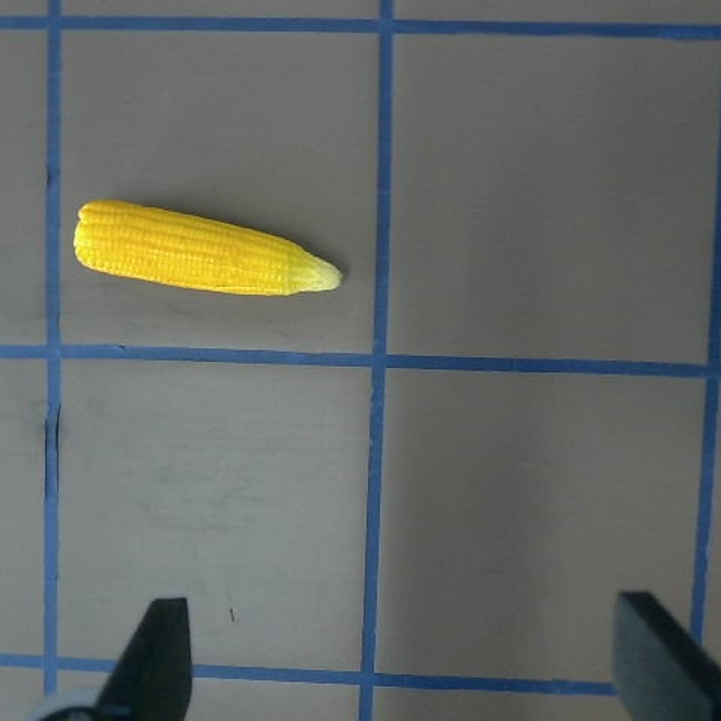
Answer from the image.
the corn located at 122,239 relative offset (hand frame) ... left: 16 cm; up: 11 cm; forward: 31 cm
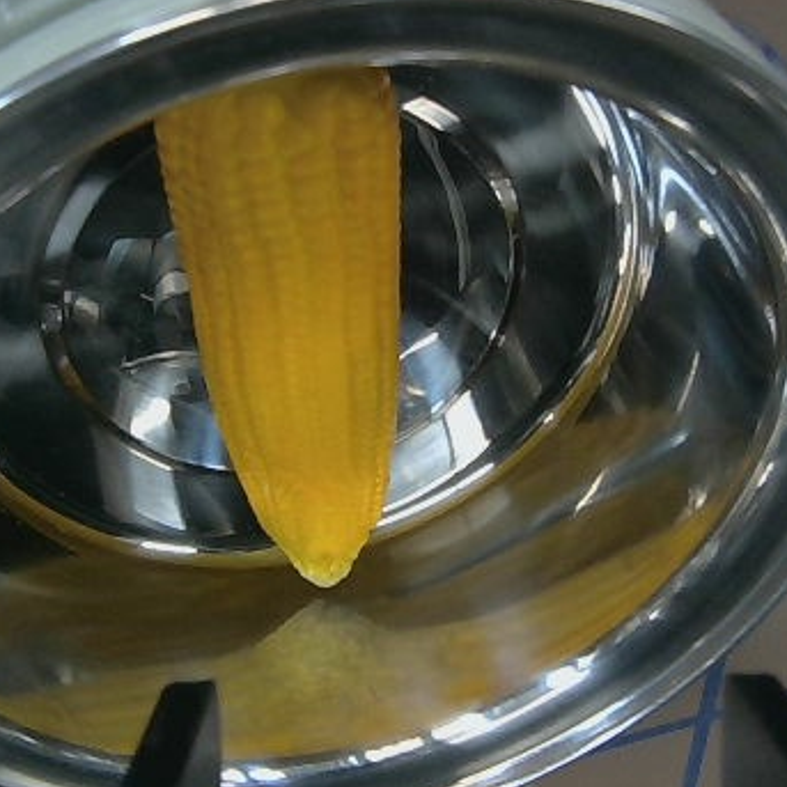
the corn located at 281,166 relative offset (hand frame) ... left: 3 cm; up: 9 cm; forward: 6 cm
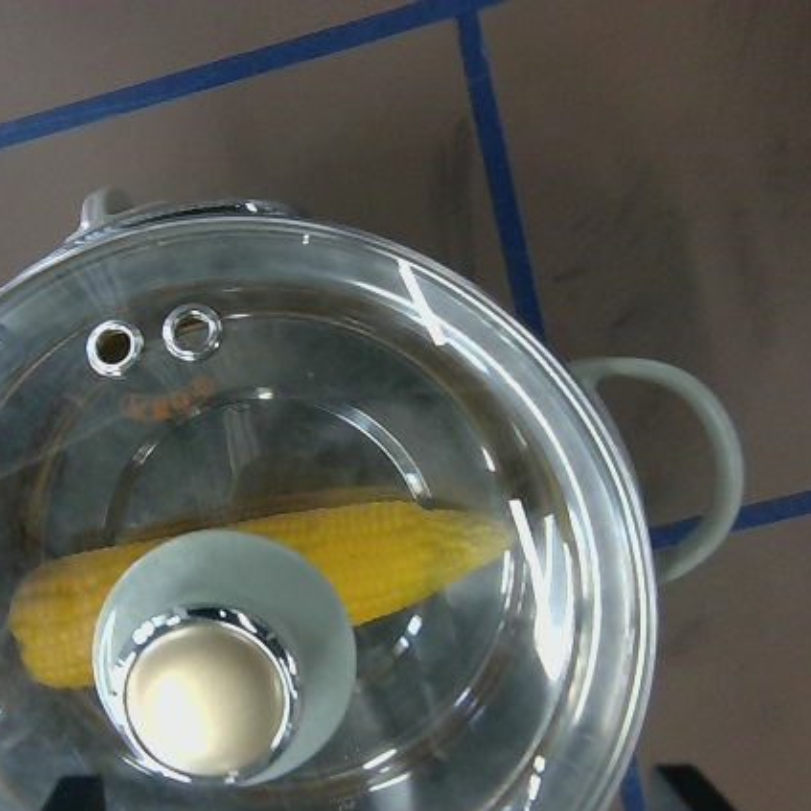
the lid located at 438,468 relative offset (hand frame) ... right: 4 cm; up: 4 cm; forward: 17 cm
